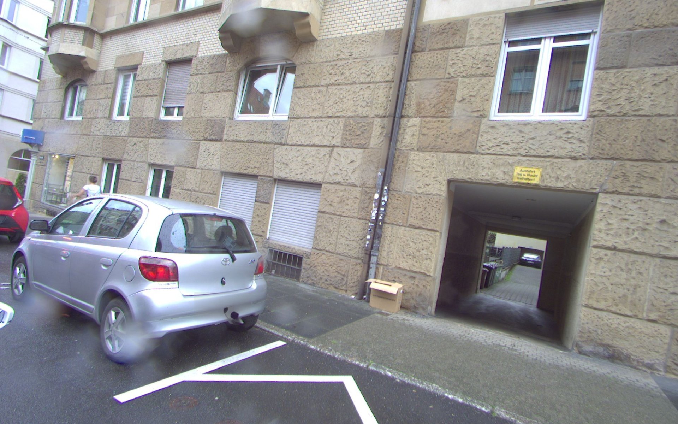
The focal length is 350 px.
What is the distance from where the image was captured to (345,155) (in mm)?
7284

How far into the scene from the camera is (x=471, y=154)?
604cm

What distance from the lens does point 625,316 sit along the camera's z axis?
4.82m

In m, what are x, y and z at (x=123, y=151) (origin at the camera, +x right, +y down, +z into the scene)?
(-7.30, -2.26, 11.73)

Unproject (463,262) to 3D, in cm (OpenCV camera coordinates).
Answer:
(397, 126, 1124)

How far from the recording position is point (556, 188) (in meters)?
5.36

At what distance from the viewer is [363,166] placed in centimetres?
707

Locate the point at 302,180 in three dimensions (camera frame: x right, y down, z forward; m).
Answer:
(-0.85, -0.90, 7.81)

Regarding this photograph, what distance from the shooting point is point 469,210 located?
10.8 m

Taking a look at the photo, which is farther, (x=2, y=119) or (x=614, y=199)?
(x=2, y=119)

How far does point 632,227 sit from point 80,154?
16.6 m

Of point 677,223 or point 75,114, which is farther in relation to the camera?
point 75,114

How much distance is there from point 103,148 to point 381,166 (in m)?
11.0

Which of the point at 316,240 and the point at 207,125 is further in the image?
the point at 207,125

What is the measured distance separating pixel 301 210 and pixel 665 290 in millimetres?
6268

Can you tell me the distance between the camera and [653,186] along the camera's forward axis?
15.6ft

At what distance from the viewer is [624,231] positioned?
16.0 ft

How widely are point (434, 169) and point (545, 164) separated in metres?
1.73

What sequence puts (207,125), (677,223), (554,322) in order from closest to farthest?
(677,223), (207,125), (554,322)

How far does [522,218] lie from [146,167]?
1166cm

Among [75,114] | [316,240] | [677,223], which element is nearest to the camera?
[677,223]

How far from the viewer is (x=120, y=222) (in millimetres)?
3922

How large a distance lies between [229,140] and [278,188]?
210cm
